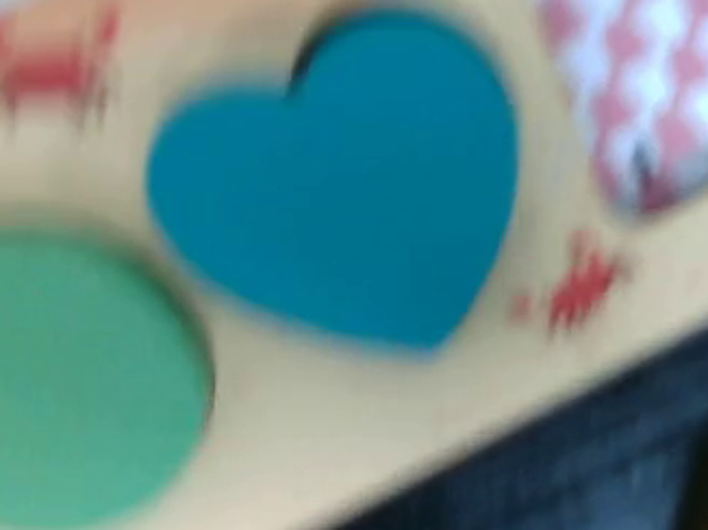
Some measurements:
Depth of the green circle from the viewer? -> Approximately 130mm
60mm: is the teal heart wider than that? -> No
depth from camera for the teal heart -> Approximately 127mm
